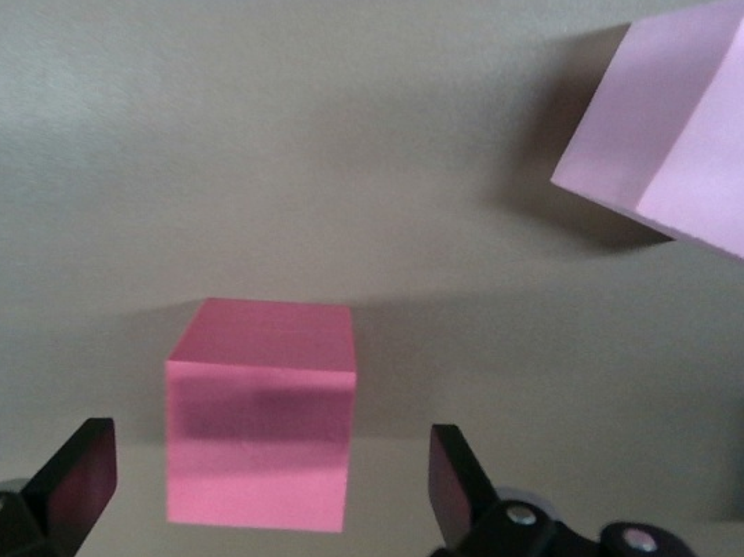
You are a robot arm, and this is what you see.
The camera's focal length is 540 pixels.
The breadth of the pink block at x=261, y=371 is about 5.8 cm.
